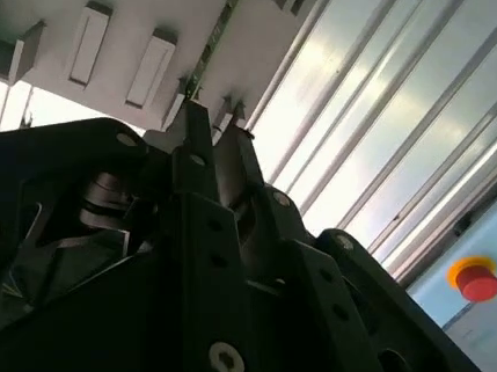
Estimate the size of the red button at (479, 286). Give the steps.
Physical span: about 3.1 cm
Opposite edges: (470, 266), (487, 301)
Span in pixels = sqrt((487 - 470)^2 + (301 - 266)^2) = 39 px
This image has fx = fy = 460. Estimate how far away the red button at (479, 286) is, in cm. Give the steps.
Depth = focal length * physical span / span in pixels = 460 * 3.1 / 39 = 36.6 cm
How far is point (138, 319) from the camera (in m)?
0.074
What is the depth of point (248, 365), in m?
0.066
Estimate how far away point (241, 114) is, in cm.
32.4
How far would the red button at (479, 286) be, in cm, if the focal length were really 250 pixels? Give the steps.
Depth = focal length * physical span / span in pixels = 250 * 3.1 / 39 = 19.9 cm
